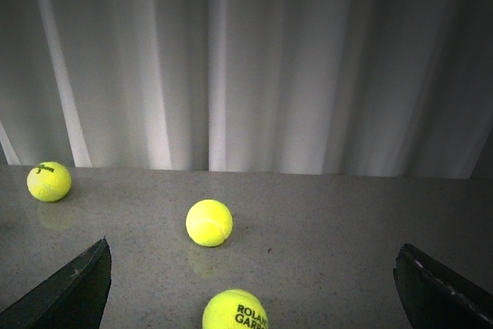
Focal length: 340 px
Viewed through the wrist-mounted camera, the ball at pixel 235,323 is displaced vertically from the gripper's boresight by 9 inches down.
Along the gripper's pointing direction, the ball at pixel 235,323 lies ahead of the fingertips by 5 inches.
